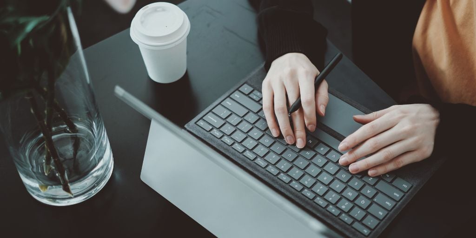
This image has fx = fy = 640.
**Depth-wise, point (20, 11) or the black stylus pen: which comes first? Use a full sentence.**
Of point (20, 11) and the black stylus pen, the lower depth value goes to point (20, 11).

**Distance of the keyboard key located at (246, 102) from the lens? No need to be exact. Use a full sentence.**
The camera's distance to the keyboard key located at (246, 102) comes out to 82 centimetres.

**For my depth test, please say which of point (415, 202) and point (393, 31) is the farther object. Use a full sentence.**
Comparing how far point (415, 202) and point (393, 31) are from the camera, the farther is point (393, 31).

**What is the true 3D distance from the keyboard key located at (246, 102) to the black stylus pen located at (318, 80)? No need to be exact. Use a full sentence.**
The keyboard key located at (246, 102) and the black stylus pen located at (318, 80) sit about 10 centimetres from each other.

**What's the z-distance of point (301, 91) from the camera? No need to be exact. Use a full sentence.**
Point (301, 91) sits 82 centimetres from the camera.

